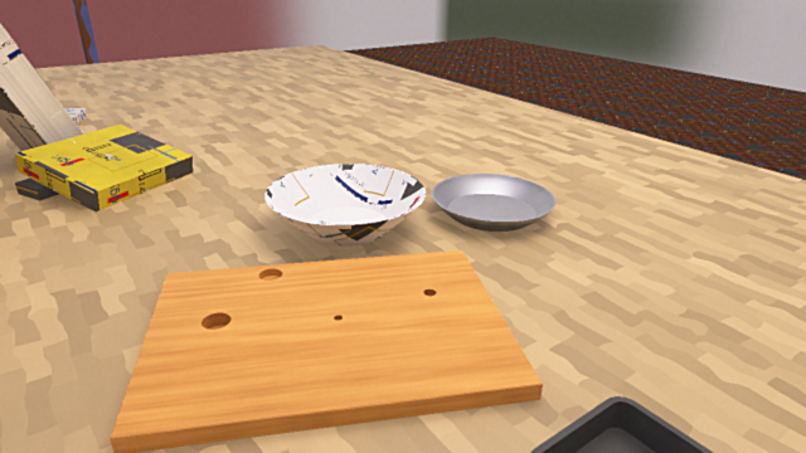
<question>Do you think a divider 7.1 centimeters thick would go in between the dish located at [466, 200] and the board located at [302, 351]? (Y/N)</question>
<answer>N.</answer>
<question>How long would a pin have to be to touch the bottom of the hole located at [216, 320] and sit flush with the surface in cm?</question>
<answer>0.9 centimeters.</answer>
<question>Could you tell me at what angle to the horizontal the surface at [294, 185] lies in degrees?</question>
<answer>48 deg.</answer>
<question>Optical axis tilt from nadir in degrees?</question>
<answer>64 deg.</answer>
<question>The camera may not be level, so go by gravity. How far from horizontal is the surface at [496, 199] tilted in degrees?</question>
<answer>2 deg.</answer>
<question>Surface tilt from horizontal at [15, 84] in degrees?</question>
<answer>90 deg.</answer>
